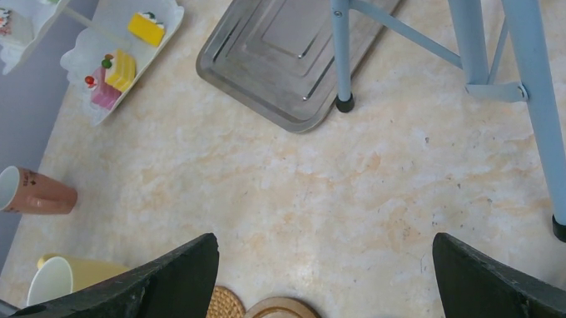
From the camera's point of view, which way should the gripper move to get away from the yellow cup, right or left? right
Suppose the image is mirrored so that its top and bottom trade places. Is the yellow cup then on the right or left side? left
